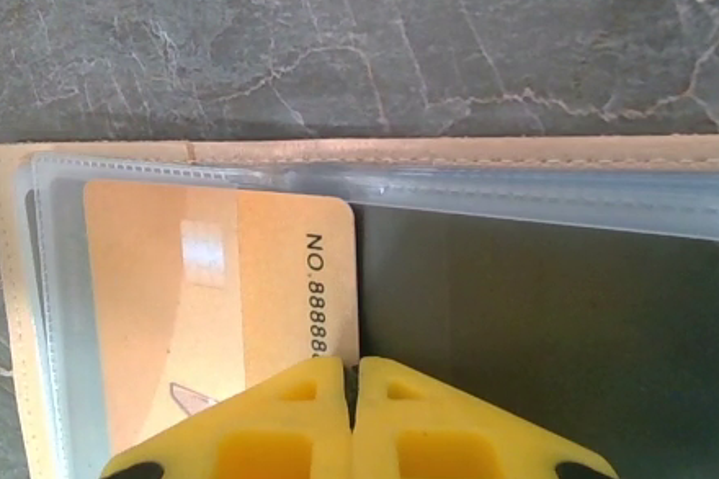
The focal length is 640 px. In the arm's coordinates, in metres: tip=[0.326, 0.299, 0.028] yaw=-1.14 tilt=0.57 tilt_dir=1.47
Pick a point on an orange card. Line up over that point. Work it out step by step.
Orange card: pixel (211, 319)
Where the gripper would land: (388, 360)
Offset right in the image ≈ -0.027 m
Offset up in the image ≈ 0.005 m
Image right, in the arm's axes = (cos(yaw), sin(yaw)) = (cos(-1.14), sin(-1.14)) = (0.418, -0.909)
Image up, in the arm's axes = (-sin(yaw), cos(yaw)) = (0.909, 0.418)
Move = offset right × image right + offset up × image up = -0.027 × (0.418, -0.909) + 0.005 × (0.909, 0.418) = (-0.007, 0.027) m
New position = tip + move = (0.326, 0.299) + (-0.007, 0.027) = (0.319, 0.326) m
Length of the move = √((-0.007)² + 0.027²) = 0.028 m
Already lined up (within 0.02 m)? 0.028 ≥ 0.02, so no
